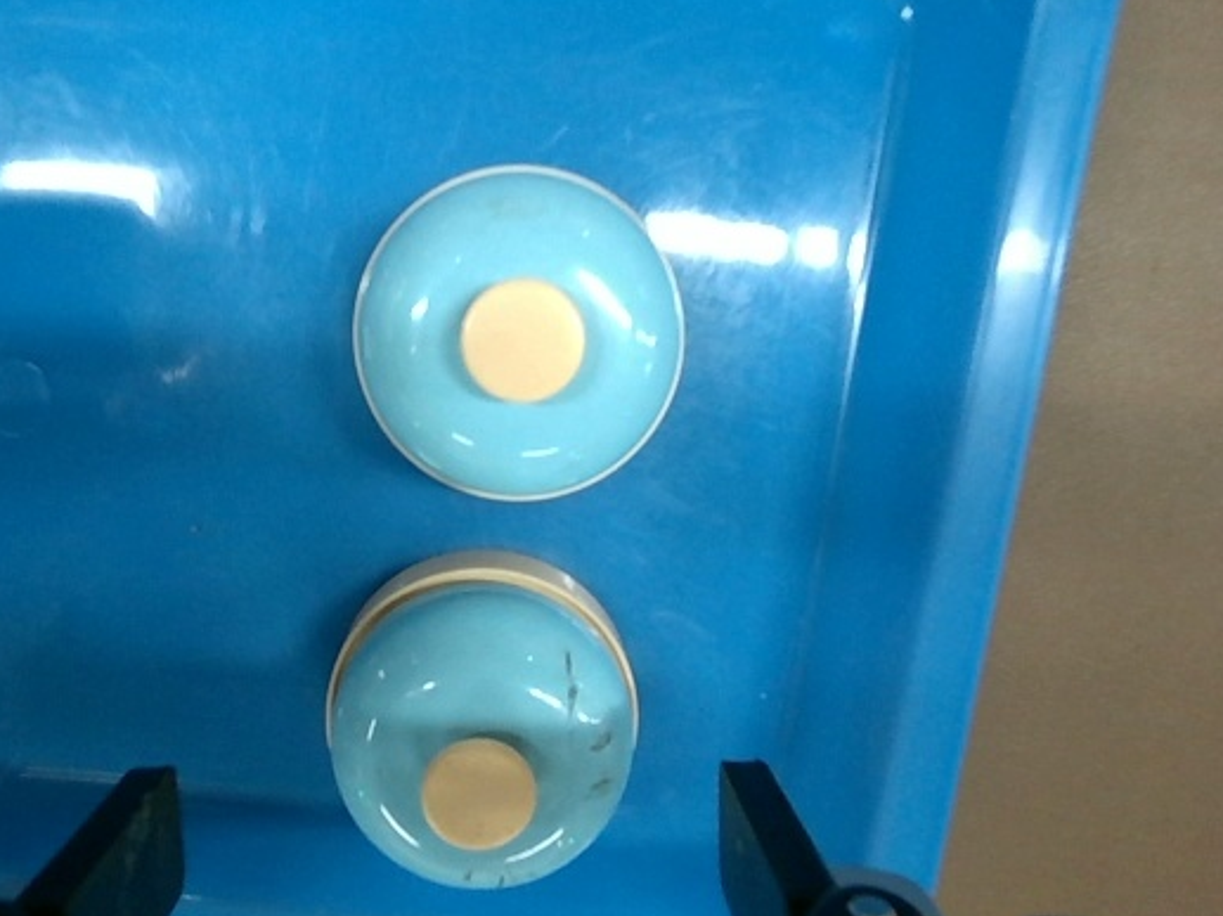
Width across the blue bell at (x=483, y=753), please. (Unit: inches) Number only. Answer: 2.3
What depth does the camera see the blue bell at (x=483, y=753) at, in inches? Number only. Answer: 6.2
